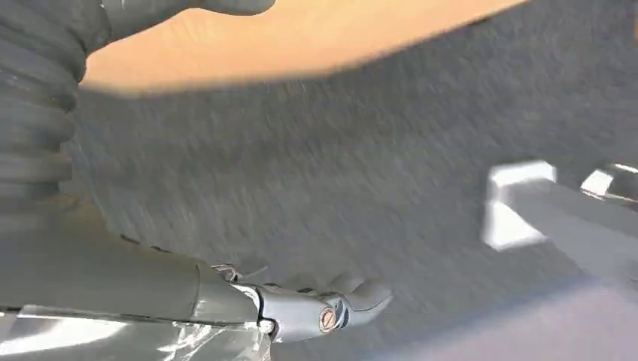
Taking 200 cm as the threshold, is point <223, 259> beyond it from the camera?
No

